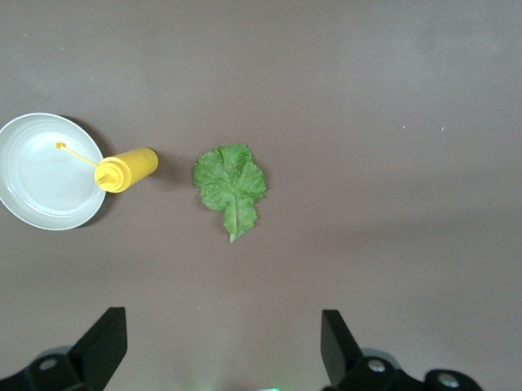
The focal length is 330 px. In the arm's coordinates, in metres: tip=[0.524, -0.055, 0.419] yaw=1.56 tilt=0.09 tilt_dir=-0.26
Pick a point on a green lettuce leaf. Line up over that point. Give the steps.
Green lettuce leaf: at (230, 185)
Going straight down, the gripper lands at: (245, 184)
Offset right in the picture ≈ -0.026 m
Offset up in the picture ≈ -0.002 m
Picture right, in the arm's axes = (cos(yaw), sin(yaw)) = (cos(1.56), sin(1.56)) = (0.011, 1.000)
Picture up, in the arm's axes = (-sin(yaw), cos(yaw)) = (-1.000, 0.011)
Move = offset right × picture right + offset up × picture up = -0.026 × (0.011, 1.000) + (-0.002) × (-1.000, 0.011) = (0.002, -0.026) m
Goal = tip + move = (0.524, -0.055) + (0.002, -0.026) = (0.526, -0.081) m
Length of the move = √(0.002² + (-0.026)²) = 0.026 m
Lined up before the move (within 0.02 m)? 0.026 ≥ 0.02, so no
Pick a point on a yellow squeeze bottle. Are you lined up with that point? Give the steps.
Yellow squeeze bottle: at (125, 170)
Going straight down, the gripper lands at: (245, 184)
Offset right in the picture ≈ -0.151 m
Offset up in the picture ≈ 0.039 m
Picture right, in the arm's axes = (cos(yaw), sin(yaw)) = (cos(1.56), sin(1.56)) = (0.011, 1.000)
Picture up, in the arm's axes = (-sin(yaw), cos(yaw)) = (-1.000, 0.011)
Move = offset right × picture right + offset up × picture up = -0.151 × (0.011, 1.000) + 0.039 × (-1.000, 0.011) = (-0.041, -0.151) m
Goal = tip + move = (0.524, -0.055) + (-0.041, -0.151) = (0.483, -0.206) m
Length of the move = √((-0.041)² + (-0.151)²) = 0.156 m
Lined up (within 0.02 m)? 0.156 ≥ 0.02, so no
